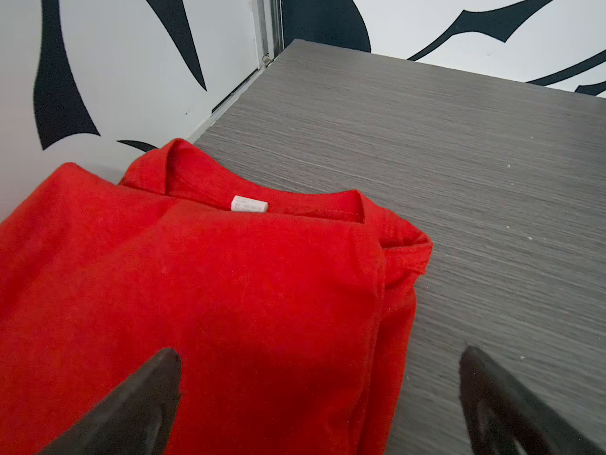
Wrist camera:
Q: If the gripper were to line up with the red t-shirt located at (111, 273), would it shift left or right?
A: Left
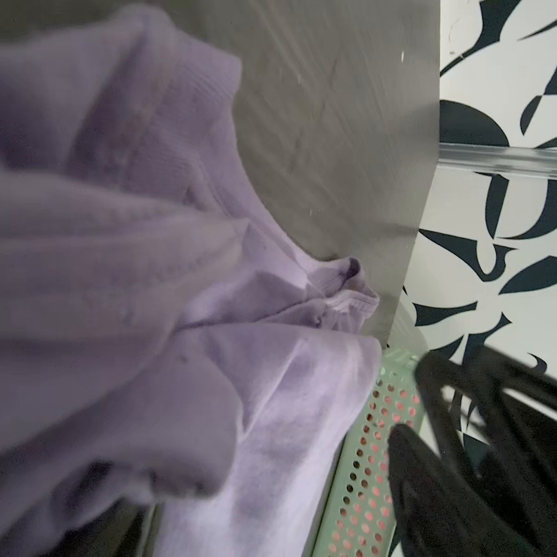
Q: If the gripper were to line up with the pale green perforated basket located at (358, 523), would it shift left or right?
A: Right
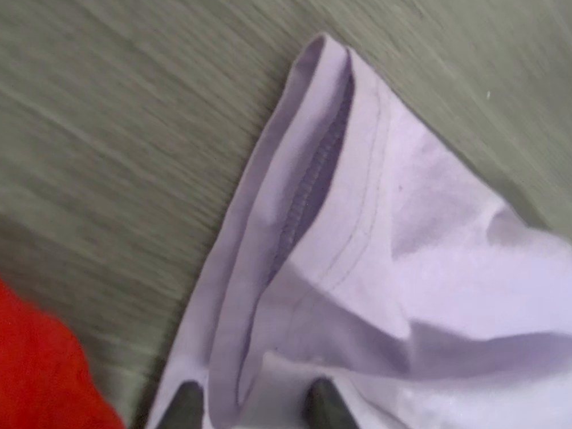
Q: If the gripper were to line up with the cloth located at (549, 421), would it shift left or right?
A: Right
